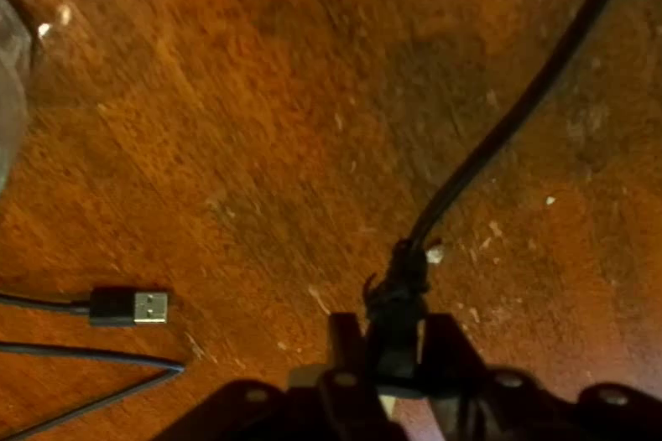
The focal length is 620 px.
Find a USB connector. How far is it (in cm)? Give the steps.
Position in the image: (123, 308)
Opposite edges: (89, 307), (168, 307)
Apparent span = 168 - 89 = 79 px
Actual span ≈ 3.0 cm
Distance from the camera = focal length · actual span / apparent span = 620 · 3.0 / 79 = 23.5 cm
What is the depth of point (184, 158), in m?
0.21
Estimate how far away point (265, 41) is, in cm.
19.0
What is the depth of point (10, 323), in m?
0.25
